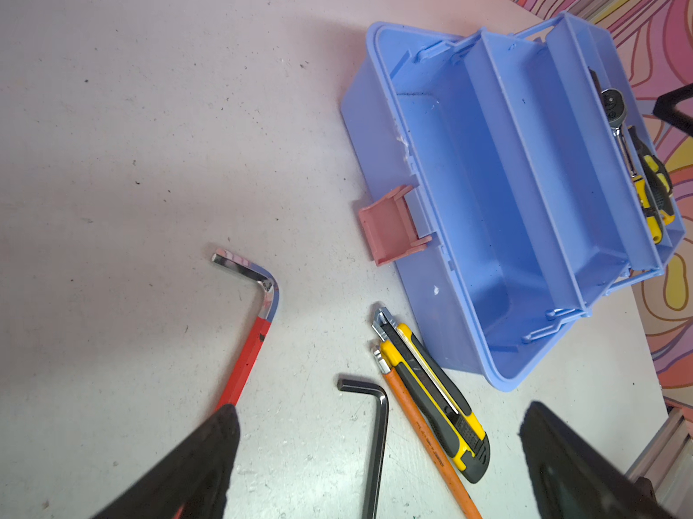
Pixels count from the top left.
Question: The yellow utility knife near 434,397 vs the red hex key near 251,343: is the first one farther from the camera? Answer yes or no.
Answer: yes

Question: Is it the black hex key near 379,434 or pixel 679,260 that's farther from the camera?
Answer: pixel 679,260

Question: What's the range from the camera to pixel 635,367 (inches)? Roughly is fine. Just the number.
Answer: 17

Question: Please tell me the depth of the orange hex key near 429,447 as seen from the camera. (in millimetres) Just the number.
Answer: 237

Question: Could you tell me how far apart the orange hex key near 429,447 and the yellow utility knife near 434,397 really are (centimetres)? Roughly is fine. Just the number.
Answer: 4

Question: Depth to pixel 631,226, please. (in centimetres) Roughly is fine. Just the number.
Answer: 24

